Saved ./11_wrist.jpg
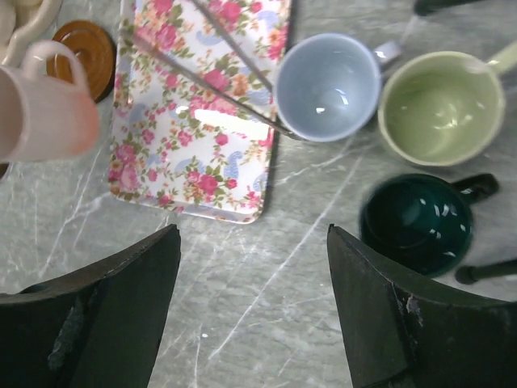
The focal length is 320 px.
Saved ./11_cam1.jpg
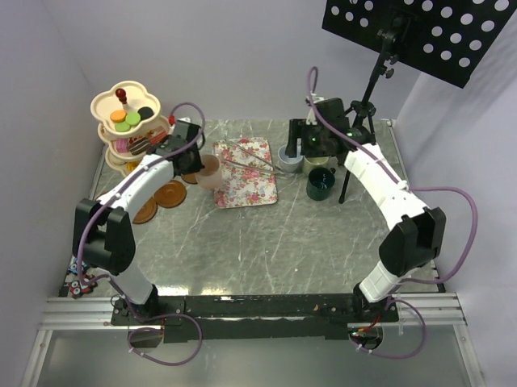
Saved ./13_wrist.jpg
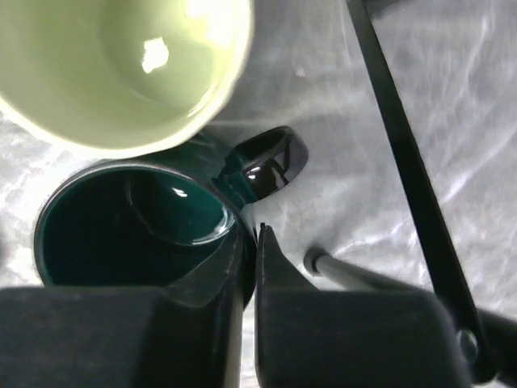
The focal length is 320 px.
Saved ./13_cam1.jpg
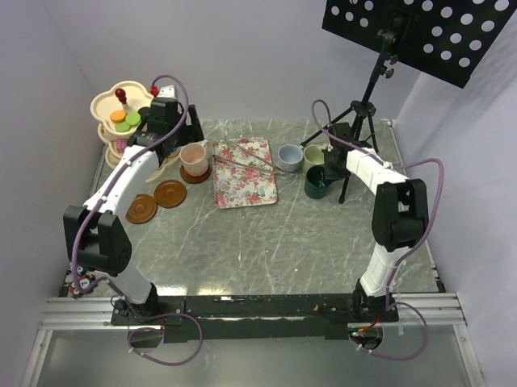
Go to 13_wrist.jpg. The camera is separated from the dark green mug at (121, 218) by 167 millimeters.
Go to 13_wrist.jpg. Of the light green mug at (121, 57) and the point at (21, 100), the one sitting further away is the light green mug at (121, 57).
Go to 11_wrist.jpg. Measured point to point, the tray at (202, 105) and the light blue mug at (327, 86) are 152 millimeters apart.
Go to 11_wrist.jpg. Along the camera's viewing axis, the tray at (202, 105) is 384 millimeters out.
